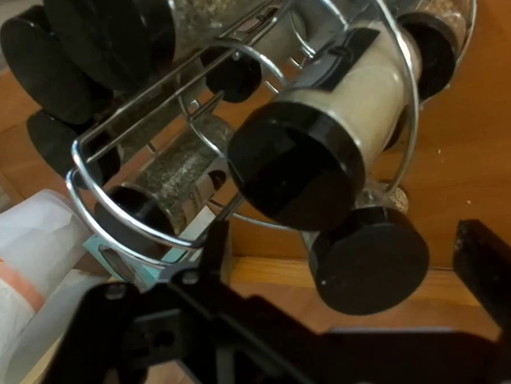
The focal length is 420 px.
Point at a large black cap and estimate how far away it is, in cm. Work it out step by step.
Position in the image: (295, 159)
Edge pixels: (235, 131), (355, 197)
Apparent span = √((355 − 235)² + (197 − 131)²) = 137 px
Physical span ≈ 4.2 cm
Distance = focal length × physical span ÷ apparent span = 420 × 4.2 ÷ 137 = 12.9 cm
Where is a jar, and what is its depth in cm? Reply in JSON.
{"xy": [56, 83], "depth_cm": 15.4}
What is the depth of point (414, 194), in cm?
41.7
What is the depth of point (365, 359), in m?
0.079
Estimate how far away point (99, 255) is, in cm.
58.0
